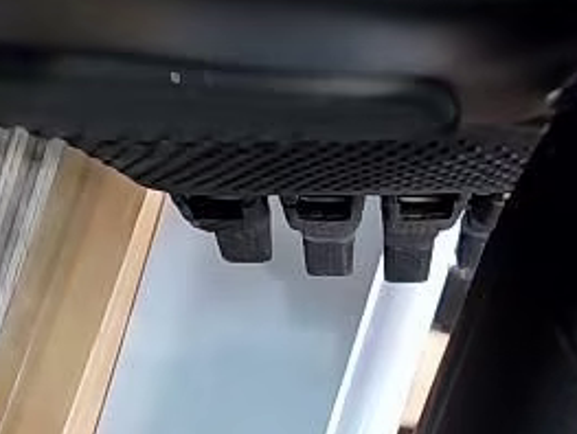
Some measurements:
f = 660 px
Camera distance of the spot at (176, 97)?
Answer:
~0.07 m
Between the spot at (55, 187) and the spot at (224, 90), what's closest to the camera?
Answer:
the spot at (224, 90)
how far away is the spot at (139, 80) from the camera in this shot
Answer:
~0.07 m
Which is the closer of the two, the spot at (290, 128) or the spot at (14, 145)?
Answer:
the spot at (290, 128)
